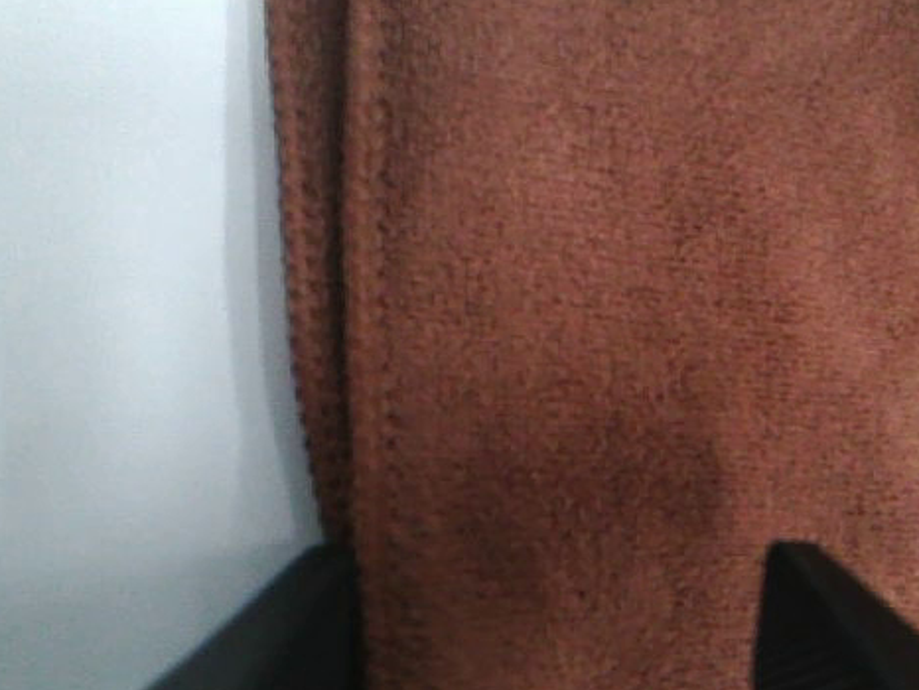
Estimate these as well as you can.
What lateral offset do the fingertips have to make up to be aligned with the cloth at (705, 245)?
Right by 24 mm.
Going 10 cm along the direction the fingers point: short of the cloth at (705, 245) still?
No.
